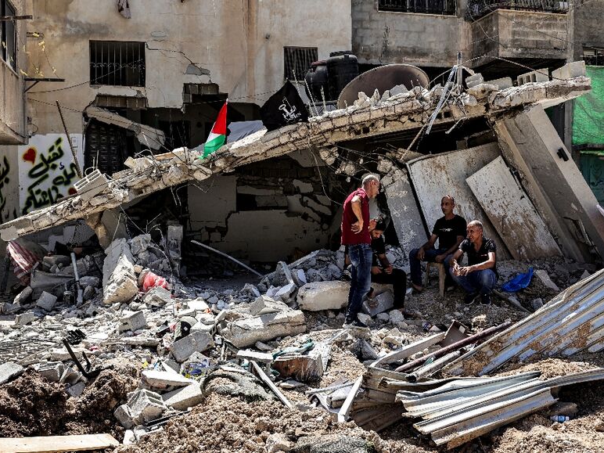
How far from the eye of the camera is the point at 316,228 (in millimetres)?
15568

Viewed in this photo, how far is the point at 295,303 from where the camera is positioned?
9.06 metres

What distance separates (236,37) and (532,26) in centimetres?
741

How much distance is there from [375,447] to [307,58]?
12.8 m

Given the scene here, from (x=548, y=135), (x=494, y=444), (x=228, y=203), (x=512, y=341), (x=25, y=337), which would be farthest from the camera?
(x=228, y=203)

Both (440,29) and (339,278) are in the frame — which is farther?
(440,29)

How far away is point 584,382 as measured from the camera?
6.11m

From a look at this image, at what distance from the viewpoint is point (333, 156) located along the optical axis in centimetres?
1152

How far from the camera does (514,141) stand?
1093 centimetres

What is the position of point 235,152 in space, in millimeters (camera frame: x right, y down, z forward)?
(-1073, -1207, 11286)

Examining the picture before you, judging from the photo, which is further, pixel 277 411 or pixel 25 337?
pixel 25 337

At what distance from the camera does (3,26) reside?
13.4 m

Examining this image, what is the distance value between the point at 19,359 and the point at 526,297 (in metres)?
6.45

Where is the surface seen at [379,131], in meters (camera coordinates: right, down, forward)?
(1.22, -1.48, 10.85)

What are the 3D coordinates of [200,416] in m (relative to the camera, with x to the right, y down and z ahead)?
(-0.89, 1.67, 6.10)

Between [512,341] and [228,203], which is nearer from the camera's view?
[512,341]

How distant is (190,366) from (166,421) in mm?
1189

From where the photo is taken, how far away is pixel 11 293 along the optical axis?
11877 mm

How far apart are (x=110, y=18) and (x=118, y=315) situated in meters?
8.98

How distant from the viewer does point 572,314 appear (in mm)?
6834

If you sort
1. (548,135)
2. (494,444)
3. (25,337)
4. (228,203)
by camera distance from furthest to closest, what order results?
(228,203), (548,135), (25,337), (494,444)

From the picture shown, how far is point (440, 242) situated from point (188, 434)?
16.0ft

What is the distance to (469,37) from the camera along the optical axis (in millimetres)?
17952
